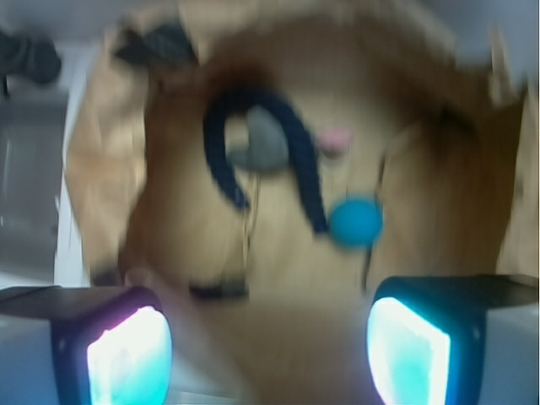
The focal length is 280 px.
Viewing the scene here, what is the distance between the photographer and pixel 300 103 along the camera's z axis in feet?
0.759

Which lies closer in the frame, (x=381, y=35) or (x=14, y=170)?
(x=381, y=35)

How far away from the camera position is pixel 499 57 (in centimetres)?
12.1

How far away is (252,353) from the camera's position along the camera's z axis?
0.777 ft

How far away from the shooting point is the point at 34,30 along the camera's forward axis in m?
0.233

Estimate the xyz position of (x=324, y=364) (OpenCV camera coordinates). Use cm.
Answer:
(5.9, 13.7, 23.5)

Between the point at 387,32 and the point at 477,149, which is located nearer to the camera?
the point at 387,32

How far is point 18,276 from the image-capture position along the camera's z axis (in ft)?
0.873

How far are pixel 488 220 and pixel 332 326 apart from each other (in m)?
0.143

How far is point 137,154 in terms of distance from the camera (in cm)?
13.9

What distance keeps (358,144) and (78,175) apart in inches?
8.01

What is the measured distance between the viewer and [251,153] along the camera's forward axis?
0.647 ft

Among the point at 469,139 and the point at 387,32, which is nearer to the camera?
the point at 387,32

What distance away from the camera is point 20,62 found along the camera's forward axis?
229mm

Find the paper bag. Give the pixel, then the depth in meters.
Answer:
(101, 152), 0.133 meters

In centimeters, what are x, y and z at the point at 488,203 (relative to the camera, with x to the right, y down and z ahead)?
(16.1, -0.2, 18.2)

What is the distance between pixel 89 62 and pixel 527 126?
0.327 m

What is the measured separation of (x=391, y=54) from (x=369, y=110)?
0.186 ft
